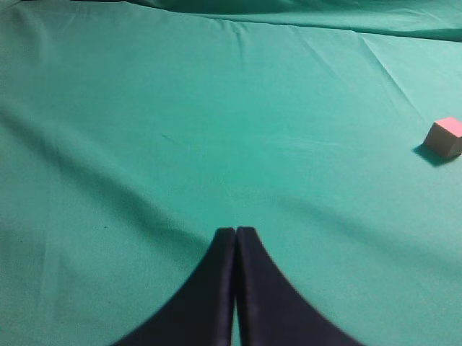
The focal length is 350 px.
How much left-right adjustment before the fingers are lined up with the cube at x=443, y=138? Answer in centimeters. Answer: Right: 22.8 cm
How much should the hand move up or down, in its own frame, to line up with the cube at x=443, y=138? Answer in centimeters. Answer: Down: 4.5 cm
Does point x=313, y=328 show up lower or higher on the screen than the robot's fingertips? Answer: Lower
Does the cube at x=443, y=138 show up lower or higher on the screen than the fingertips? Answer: Higher
